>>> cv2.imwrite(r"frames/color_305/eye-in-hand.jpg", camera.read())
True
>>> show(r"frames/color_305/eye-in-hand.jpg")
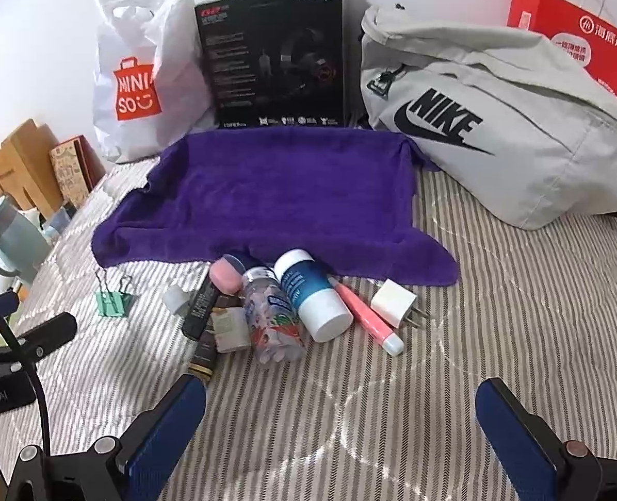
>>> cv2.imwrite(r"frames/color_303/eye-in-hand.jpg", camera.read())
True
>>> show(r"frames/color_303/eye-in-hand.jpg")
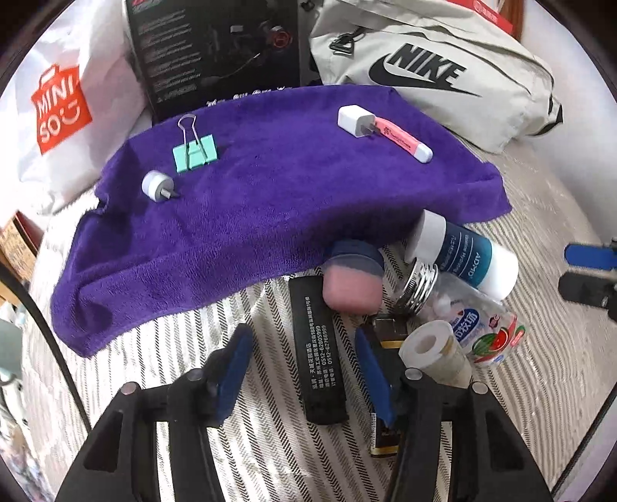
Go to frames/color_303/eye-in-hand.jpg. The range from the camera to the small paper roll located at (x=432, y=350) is 9 cm.
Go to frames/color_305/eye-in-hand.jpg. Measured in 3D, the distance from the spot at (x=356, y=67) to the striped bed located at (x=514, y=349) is 42 cm.
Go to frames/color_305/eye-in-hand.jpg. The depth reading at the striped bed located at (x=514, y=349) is 22 cm.
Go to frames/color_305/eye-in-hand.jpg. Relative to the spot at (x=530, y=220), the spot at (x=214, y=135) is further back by 15 cm.
